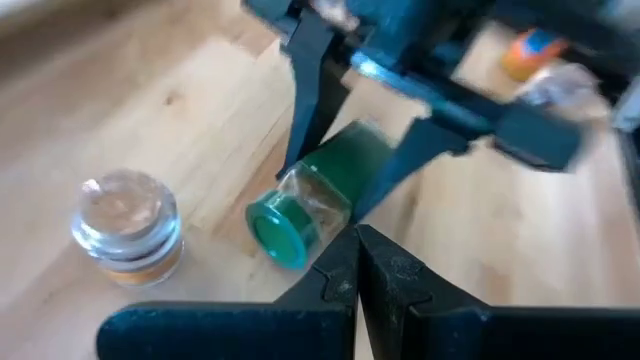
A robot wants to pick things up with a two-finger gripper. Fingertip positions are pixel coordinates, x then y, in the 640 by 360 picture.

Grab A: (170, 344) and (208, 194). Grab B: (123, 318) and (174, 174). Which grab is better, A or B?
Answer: B

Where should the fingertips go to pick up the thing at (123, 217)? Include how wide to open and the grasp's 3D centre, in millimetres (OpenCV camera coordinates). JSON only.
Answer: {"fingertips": [[61, 266], [200, 210]], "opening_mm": 61, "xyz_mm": [-87, 25, 152]}

